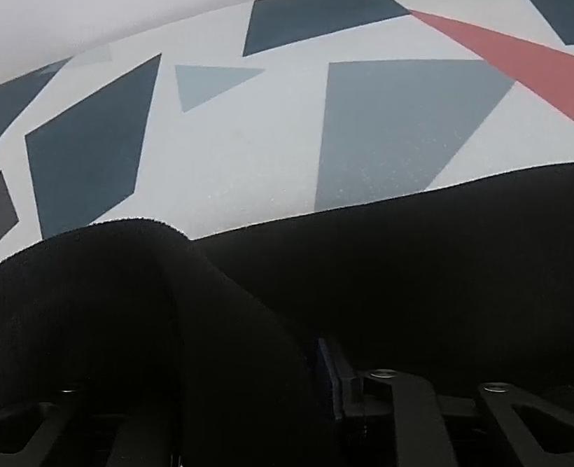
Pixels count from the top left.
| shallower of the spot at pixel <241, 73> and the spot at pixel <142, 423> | The spot at pixel <142, 423>. |
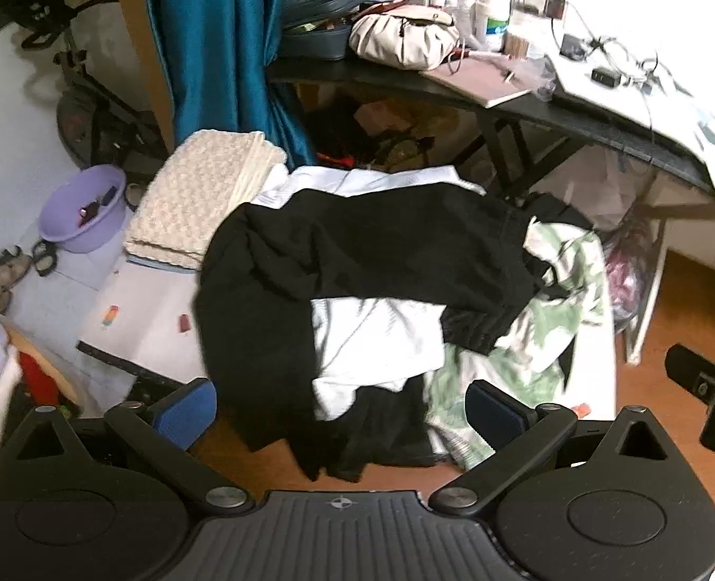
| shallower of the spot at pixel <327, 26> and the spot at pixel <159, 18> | The spot at pixel <159, 18>. |
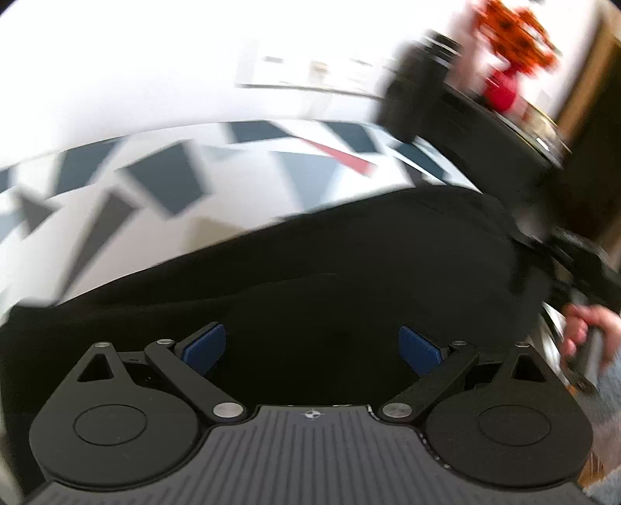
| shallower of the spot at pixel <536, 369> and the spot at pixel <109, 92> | The spot at pixel <536, 369>. |
